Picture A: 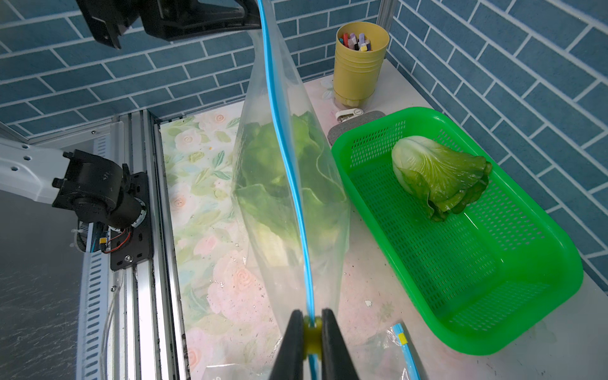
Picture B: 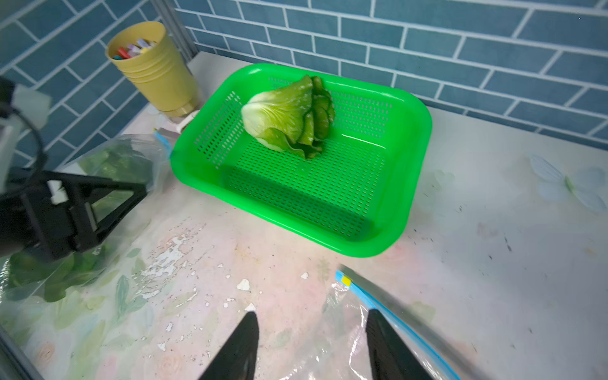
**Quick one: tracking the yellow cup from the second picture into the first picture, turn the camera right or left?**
right

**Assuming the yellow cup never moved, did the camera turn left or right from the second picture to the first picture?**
left

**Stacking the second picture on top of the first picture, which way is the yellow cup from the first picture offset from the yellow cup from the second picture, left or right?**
right

